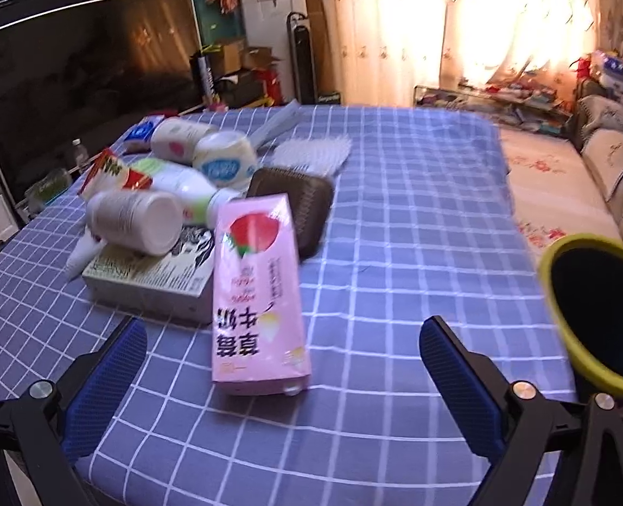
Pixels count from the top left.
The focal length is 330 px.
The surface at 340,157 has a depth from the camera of 381 millimetres.
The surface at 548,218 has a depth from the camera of 1142 millimetres.
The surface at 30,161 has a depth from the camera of 1077 millimetres.
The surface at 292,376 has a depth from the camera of 157 millimetres.
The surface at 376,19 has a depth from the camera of 2244 millimetres.
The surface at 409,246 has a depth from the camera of 277 millimetres.
